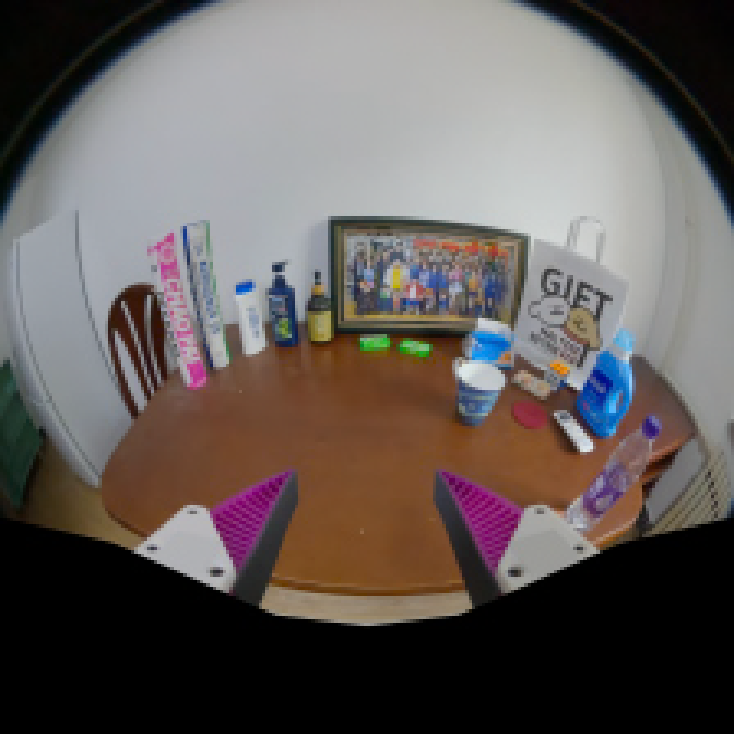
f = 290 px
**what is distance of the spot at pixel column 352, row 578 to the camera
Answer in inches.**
11.8 in

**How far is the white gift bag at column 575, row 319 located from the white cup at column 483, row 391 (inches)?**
15.1 in

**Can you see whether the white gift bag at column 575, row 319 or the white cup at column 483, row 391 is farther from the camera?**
the white gift bag

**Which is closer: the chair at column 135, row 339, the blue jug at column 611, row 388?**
the blue jug

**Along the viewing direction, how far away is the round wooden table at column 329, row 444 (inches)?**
19.8 in

